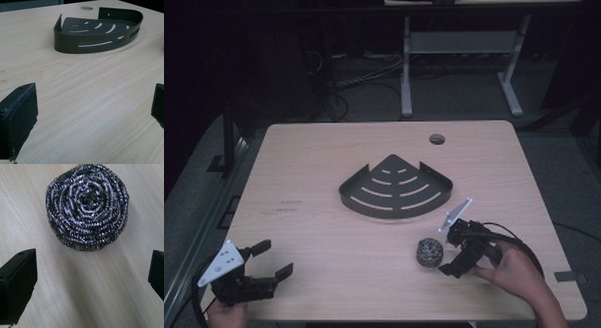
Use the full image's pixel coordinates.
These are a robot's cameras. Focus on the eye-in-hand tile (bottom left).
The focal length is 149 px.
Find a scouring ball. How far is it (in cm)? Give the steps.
Location: (87, 208)
Opposite edges: (52, 228), (125, 186)
Apparent span = √((125 − 52)² + (228 − 186)²) = 84 px
True span ≈ 5.6 cm
Depth = focal length × true span / apparent span = 149 × 5.6 / 84 = 9.9 cm
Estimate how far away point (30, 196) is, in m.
0.138
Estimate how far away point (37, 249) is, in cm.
13.4
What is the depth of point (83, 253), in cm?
13.0
